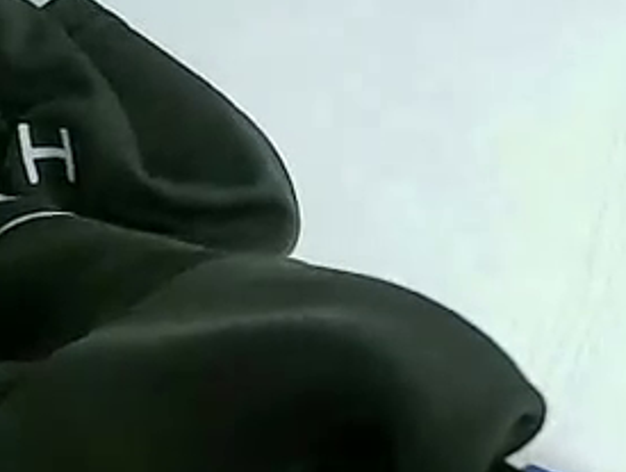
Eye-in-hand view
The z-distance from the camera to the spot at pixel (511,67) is 39.8 centimeters.
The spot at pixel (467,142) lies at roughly 38.4 centimeters from the camera.
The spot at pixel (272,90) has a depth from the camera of 37.9 centimeters.
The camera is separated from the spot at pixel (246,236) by 34.6 centimeters.
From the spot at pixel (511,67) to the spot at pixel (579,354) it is 11.6 centimeters.
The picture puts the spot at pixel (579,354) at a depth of 36.3 centimeters.
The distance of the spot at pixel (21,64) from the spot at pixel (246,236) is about 8.7 centimeters.
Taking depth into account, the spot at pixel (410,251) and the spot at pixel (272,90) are 7.6 centimeters apart.
